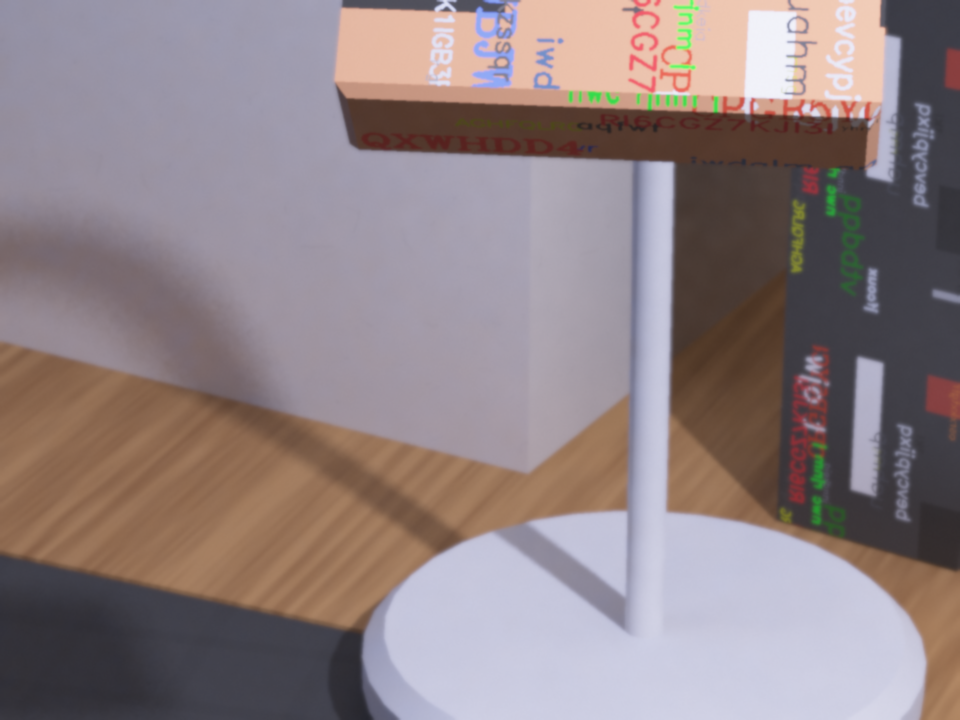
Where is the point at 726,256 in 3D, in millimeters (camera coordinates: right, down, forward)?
(70, -29, 1059)

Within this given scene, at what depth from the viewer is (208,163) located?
38.95 inches

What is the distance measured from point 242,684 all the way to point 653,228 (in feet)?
0.514

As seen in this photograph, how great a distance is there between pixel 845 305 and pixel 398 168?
124 millimetres

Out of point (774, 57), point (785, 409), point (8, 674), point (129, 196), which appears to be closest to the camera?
point (774, 57)

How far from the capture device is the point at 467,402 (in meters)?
0.976

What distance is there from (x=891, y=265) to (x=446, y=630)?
0.471ft

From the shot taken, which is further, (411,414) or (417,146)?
(411,414)

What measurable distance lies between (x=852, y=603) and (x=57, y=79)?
274mm

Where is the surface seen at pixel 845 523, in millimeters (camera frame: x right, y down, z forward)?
(92, 41, 938)

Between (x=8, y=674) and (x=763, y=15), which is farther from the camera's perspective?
(x=8, y=674)

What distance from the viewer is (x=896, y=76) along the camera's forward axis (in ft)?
2.899

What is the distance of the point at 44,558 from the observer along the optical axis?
3.050ft

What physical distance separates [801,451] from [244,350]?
0.162m

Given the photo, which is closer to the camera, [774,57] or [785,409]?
[774,57]

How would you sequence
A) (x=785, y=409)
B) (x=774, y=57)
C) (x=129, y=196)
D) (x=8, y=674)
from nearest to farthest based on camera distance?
(x=774, y=57) < (x=8, y=674) < (x=785, y=409) < (x=129, y=196)

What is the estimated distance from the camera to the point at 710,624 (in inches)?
33.95

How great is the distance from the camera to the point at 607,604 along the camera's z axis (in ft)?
2.857

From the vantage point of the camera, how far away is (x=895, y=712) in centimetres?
83.3

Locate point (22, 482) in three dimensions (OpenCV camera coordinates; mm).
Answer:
(-119, 32, 968)

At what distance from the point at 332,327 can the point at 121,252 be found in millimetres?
67

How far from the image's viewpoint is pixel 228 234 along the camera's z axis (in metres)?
0.995

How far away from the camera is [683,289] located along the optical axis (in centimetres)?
103.7
